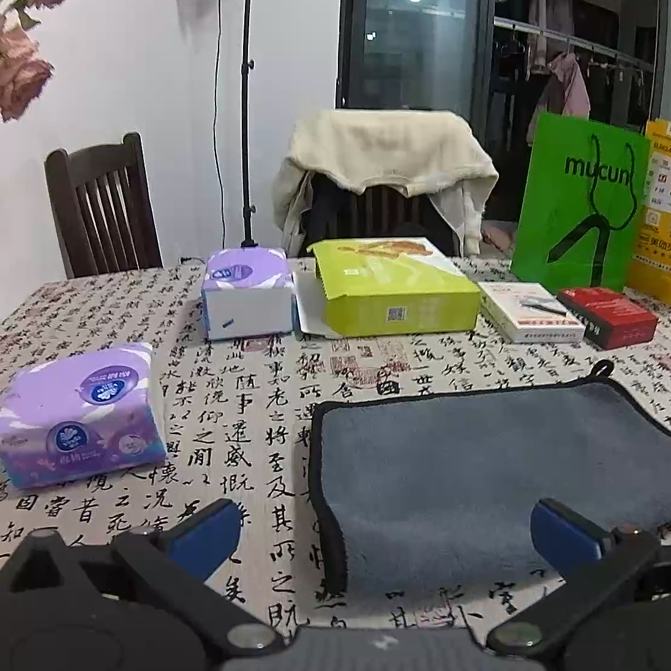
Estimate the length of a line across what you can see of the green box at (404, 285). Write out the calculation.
Real span ≈ 17.0 cm
Edges: (322, 290), (472, 281)
Span in pixels = √((472 − 322)² + (290 − 281)²) = 150 px
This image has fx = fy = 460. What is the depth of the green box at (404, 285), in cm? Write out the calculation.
Depth = focal length × real span / span in pixels = 460 × 17.0 / 150 = 52.1 cm
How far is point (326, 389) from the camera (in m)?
0.408
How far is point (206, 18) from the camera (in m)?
1.159
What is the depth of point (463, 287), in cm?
49.5
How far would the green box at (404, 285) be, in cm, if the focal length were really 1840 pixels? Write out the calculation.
Depth = focal length × real span / span in pixels = 1840 × 17.0 / 150 = 208.5 cm
